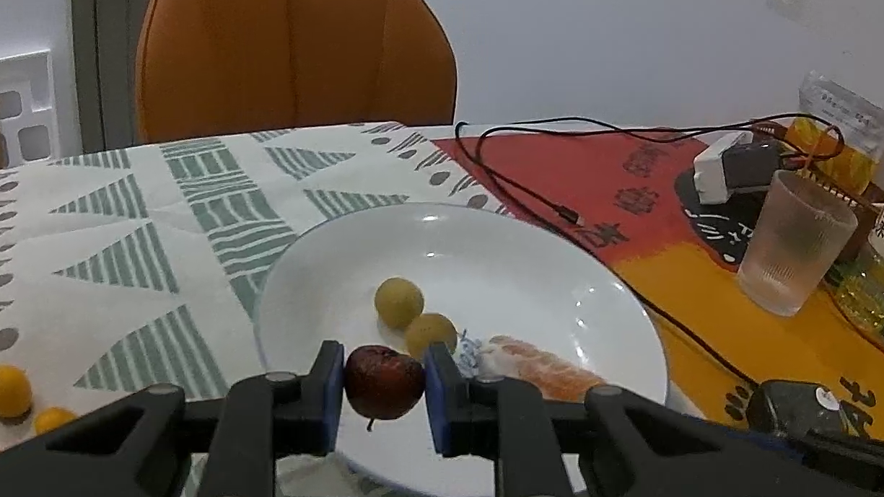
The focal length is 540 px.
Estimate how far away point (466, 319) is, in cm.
30.2
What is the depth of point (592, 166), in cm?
54.9
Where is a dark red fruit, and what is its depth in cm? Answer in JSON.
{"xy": [382, 378], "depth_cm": 12.7}
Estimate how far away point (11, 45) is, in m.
1.214
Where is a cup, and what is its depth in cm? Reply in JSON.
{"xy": [803, 229], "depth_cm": 31.7}
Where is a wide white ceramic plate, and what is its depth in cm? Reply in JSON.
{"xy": [499, 274], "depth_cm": 32.2}
